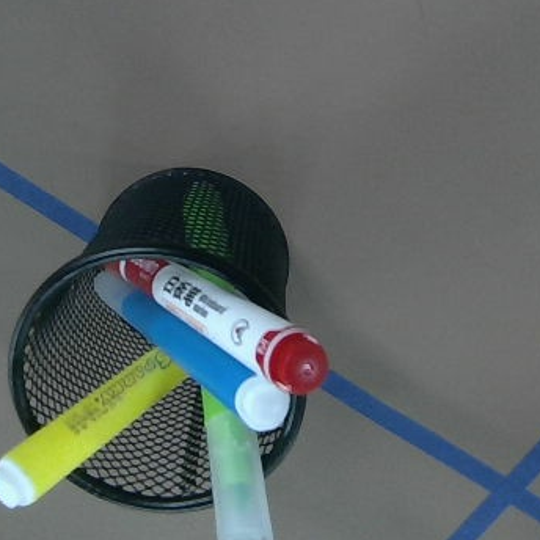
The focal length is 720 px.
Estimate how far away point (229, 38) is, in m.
0.282
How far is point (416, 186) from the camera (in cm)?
28.7
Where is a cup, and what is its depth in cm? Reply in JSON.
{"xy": [76, 311], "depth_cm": 27.6}
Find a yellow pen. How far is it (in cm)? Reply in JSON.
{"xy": [91, 421], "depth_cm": 22.3}
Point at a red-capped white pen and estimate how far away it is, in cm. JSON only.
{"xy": [215, 317], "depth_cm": 20.1}
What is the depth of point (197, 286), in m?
0.218
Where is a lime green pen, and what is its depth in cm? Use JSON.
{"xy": [234, 482], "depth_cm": 20.5}
